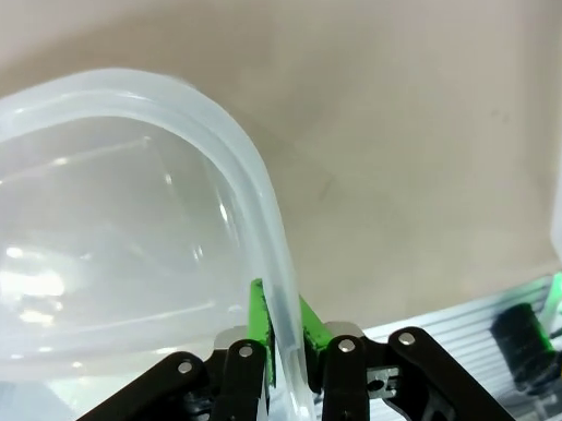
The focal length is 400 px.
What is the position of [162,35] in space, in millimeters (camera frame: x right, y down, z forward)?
(-52, -77, 156)

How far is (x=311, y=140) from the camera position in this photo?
0.194 m

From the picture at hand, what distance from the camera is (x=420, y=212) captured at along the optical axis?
0.227 m

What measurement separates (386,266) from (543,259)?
143 mm

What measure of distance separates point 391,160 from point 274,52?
3.33 inches

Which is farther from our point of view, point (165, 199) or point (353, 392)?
point (165, 199)

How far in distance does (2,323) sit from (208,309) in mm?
166

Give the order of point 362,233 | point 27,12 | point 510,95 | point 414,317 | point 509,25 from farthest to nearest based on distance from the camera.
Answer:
point 414,317 → point 362,233 → point 510,95 → point 509,25 → point 27,12

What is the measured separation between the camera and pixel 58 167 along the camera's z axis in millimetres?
175

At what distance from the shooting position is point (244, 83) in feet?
0.571

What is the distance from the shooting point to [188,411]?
9.7 centimetres

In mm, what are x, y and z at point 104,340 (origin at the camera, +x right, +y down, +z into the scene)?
(-124, 92, 251)

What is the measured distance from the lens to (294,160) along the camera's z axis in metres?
0.200

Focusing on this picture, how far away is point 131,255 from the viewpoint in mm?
209

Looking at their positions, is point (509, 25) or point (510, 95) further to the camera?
point (510, 95)

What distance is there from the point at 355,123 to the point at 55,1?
0.155 m

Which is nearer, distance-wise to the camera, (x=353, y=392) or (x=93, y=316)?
(x=353, y=392)

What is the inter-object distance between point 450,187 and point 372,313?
11.1cm

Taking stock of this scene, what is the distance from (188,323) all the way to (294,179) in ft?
0.384

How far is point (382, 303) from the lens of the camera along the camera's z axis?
0.272m

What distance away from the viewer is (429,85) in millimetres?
181

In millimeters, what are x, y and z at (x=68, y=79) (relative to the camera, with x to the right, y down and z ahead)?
(-98, -61, 158)

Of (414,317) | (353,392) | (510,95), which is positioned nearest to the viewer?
(353,392)
